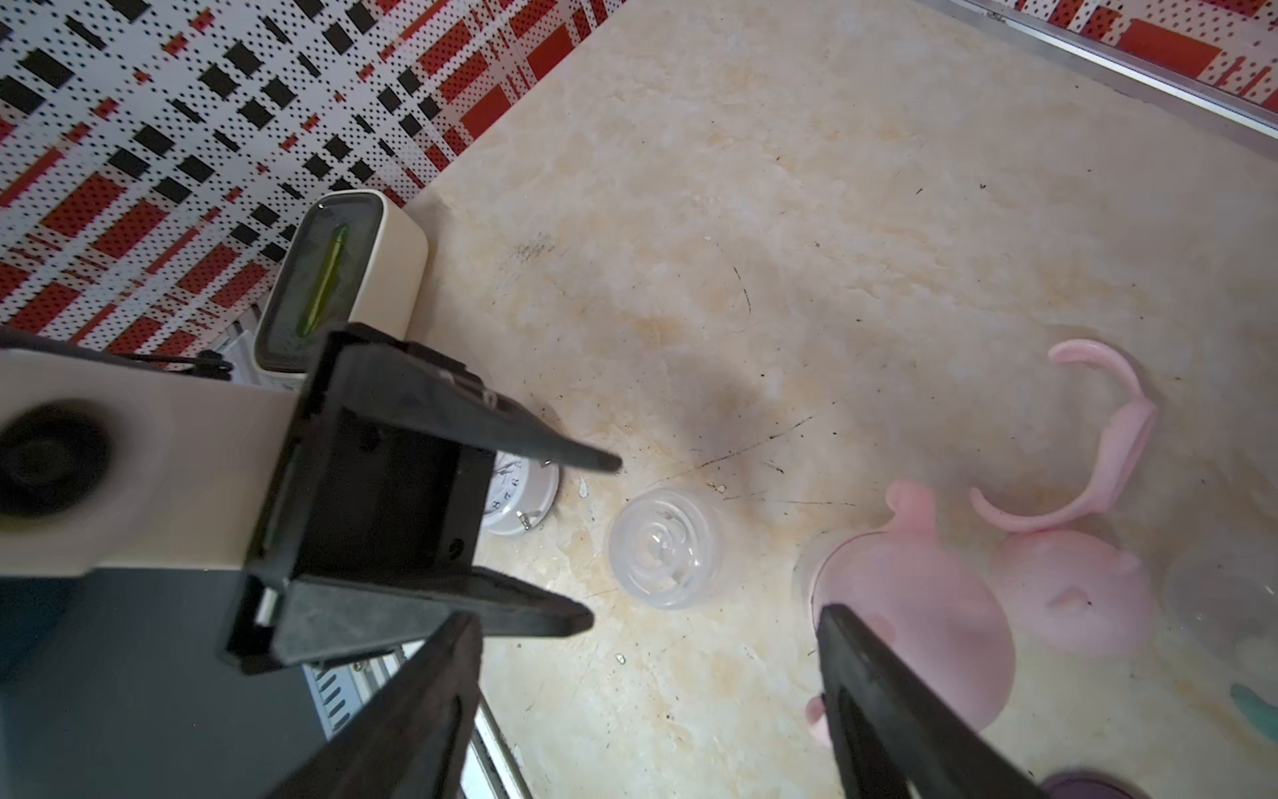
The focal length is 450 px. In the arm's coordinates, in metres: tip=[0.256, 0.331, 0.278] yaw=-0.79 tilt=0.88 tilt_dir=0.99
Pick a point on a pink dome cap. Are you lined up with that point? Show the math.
Pink dome cap: at (913, 616)
Where the gripper would land if lowered straight down: (729, 611)
Gap right in the image ~ 0.075 m
Gap up in the image ~ 0.005 m
Image right, in the arm's axes = (cos(yaw), sin(yaw)) = (cos(-0.79), sin(-0.79)) = (0.704, -0.710)
Image up, in the arm's axes = (-sin(yaw), cos(yaw)) = (0.710, 0.704)
Move = gap right * image right + gap up * image up = 0.075 * (0.704, -0.710) + 0.005 * (0.710, 0.704) = (0.056, -0.050) m
New position = tip + move = (0.256, 0.331) + (0.056, -0.050) = (0.312, 0.281) m
Distance to move = sqrt(0.056**2 + (-0.050)**2) = 0.075 m
Lined up (within 0.02 m)? 0.075 >= 0.02, so no
